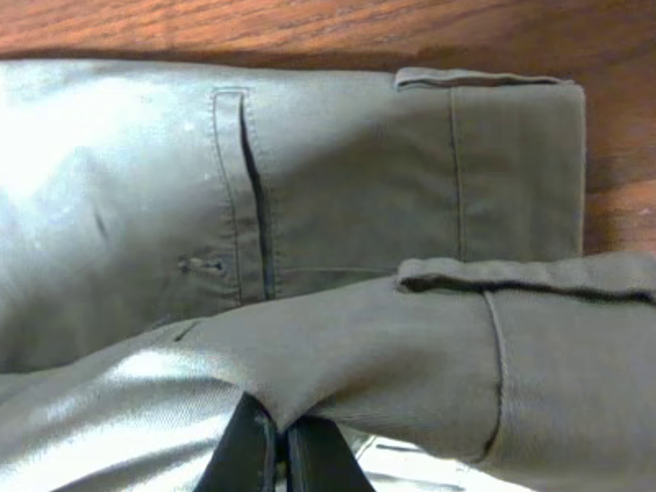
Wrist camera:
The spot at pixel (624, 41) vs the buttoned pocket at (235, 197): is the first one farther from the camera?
no
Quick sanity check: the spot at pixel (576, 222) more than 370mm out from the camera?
no
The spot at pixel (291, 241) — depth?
21.8cm
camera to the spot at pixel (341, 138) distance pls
20.0cm
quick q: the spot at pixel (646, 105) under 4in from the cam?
no
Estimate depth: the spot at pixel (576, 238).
18.1cm
